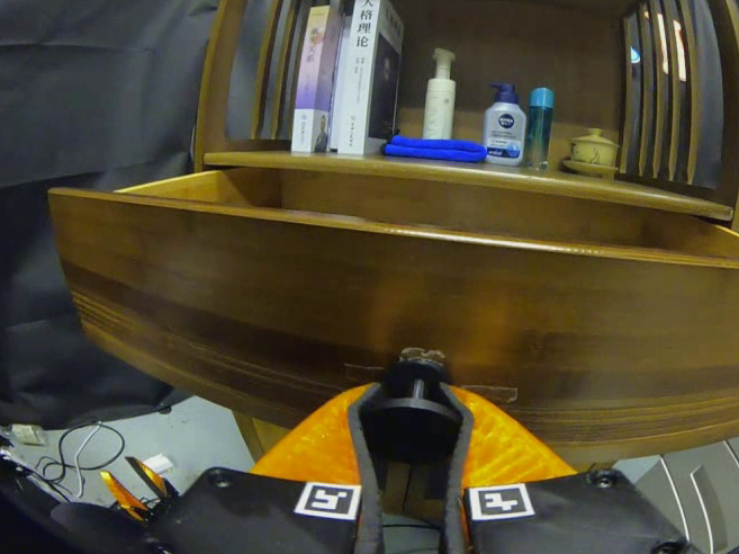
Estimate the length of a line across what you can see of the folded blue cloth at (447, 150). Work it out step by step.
Actual size ≈ 13.5 cm
Edges: (384, 146), (486, 153)
Size in the image = √((486 - 384)² + (153 - 146)²) = 102 px
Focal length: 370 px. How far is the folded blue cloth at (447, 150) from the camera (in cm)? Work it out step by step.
Depth = focal length · actual size / size in the image = 370 · 13.5 / 102 = 49.0 cm
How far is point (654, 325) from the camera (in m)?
0.137
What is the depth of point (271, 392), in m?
0.167
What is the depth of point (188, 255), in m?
0.150
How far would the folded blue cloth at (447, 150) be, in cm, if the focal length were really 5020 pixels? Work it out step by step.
Depth = focal length · actual size / size in the image = 5020 · 13.5 / 102 = 664.4 cm
